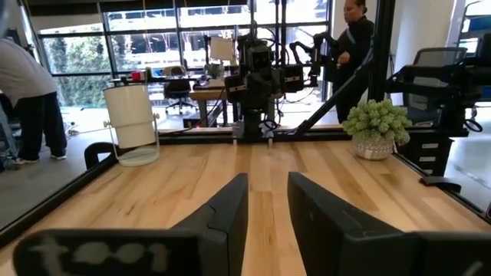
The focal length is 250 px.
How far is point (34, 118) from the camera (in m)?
2.75
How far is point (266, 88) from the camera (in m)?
0.56
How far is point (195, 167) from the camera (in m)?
0.61
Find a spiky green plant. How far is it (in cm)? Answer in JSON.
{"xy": [377, 121], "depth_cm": 56.1}
